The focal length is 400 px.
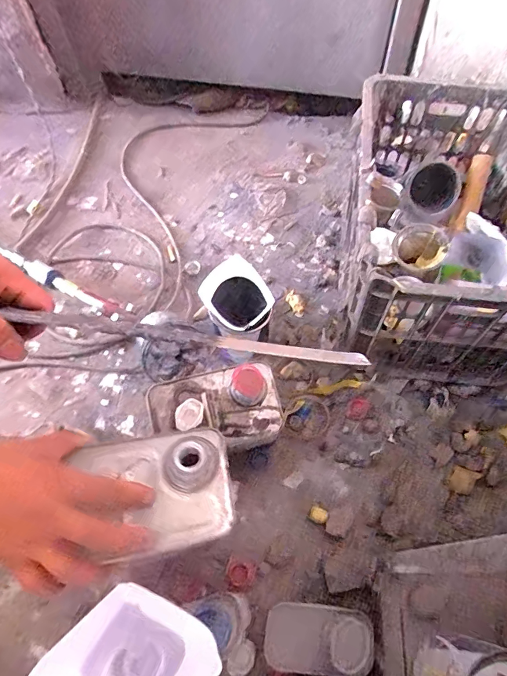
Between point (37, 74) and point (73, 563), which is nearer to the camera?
point (73, 563)

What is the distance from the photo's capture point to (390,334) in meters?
0.63

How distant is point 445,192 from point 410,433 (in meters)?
0.46

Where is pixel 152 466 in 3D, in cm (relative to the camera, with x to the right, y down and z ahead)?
(-9.6, 12.4, 39.4)

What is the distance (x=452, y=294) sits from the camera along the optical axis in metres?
0.50

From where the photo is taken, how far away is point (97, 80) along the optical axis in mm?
1165

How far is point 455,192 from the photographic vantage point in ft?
2.42

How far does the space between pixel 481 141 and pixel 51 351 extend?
971mm

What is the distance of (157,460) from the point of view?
1.301ft

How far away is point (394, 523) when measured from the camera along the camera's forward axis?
62.4cm

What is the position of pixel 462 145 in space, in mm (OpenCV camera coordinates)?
(470, -428, 884)

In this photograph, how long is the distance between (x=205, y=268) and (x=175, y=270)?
6.4 centimetres

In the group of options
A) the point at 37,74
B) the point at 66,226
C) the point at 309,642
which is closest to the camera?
the point at 309,642

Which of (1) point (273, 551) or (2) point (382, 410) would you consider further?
(2) point (382, 410)

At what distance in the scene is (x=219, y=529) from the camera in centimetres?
37.4

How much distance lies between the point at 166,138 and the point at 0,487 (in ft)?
3.46

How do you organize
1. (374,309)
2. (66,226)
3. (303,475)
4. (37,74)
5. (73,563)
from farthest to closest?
(37,74)
(66,226)
(303,475)
(374,309)
(73,563)

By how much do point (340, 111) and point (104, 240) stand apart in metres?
0.72

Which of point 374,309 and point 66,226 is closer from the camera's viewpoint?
point 374,309

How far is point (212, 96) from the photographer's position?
1.20 metres

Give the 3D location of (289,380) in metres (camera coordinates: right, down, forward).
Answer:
(0.069, 0.081, 0.746)

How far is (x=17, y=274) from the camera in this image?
0.34 meters

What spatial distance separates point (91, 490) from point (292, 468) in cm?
40.2
